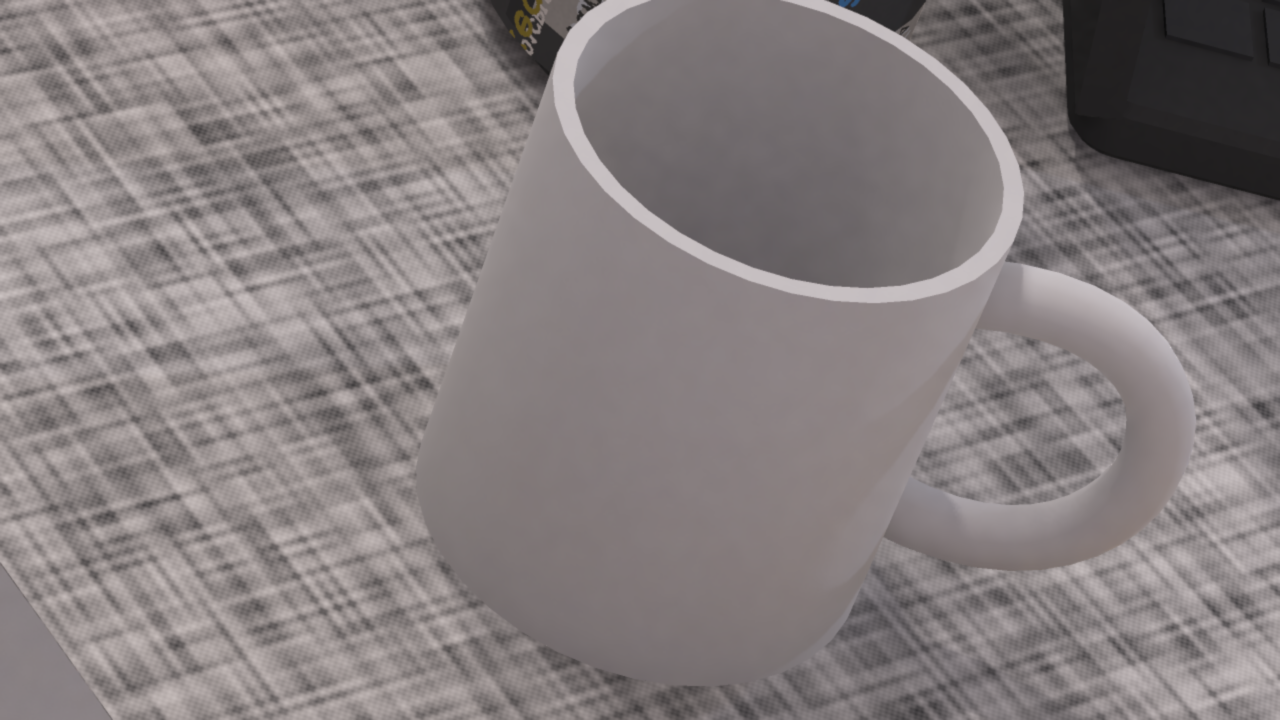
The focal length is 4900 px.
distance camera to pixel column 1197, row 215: 0.835 m
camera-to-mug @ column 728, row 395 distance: 0.674 m
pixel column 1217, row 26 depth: 0.855 m
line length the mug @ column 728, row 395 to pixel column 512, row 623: 0.058 m
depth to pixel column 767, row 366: 0.671 m
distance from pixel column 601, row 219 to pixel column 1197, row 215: 0.193 m
